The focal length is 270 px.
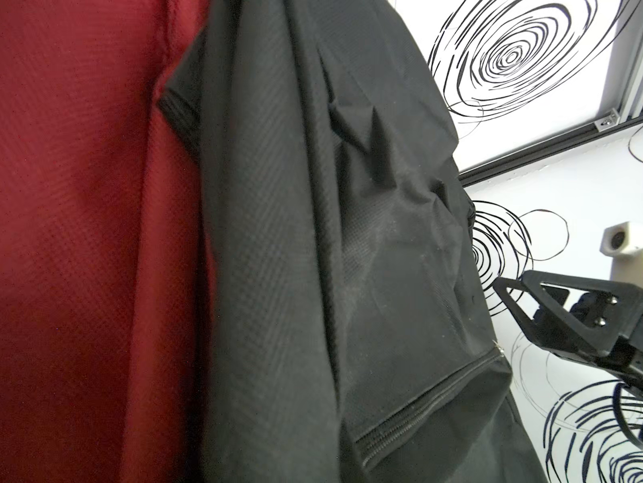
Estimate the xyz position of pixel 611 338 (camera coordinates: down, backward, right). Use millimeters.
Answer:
(82, -258, 260)

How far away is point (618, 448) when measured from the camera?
0.537 metres

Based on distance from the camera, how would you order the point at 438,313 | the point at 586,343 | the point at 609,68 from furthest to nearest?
the point at 609,68 > the point at 586,343 > the point at 438,313

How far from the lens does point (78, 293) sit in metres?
0.061

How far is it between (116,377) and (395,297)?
0.113 metres

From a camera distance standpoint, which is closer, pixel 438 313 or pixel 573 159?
pixel 438 313

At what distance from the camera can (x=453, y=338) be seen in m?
0.189

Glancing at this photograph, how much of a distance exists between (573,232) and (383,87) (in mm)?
771

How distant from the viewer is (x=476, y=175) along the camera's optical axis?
2.549 feet

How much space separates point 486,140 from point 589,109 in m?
0.199

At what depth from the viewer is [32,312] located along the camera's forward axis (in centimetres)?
5.6

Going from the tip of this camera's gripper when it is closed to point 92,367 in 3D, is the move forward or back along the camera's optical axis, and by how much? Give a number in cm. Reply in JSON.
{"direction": "back", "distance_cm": 3.3}

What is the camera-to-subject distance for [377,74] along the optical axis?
0.419 ft

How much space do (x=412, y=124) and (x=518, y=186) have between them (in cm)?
74.1

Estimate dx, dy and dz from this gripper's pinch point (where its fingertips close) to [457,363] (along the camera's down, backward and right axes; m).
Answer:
(0.024, -0.089, 0.095)

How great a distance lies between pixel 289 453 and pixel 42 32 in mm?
99

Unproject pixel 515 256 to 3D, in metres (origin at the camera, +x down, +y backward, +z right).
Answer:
(0.036, -0.723, 0.496)

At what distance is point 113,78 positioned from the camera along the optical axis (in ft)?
0.219

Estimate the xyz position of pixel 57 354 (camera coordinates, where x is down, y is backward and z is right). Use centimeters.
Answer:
(2.5, -5.9, -6.2)

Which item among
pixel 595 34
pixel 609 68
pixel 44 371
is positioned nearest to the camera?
pixel 44 371

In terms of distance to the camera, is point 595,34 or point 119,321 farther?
point 595,34

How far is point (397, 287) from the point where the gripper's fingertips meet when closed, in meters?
0.069

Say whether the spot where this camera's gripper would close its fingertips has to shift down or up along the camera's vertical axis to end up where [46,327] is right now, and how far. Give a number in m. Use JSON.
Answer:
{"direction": "up", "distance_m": 0.033}

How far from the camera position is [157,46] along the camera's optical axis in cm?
7.5

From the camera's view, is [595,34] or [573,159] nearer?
[595,34]

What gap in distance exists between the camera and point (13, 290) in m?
0.054

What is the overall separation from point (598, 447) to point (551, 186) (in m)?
0.526
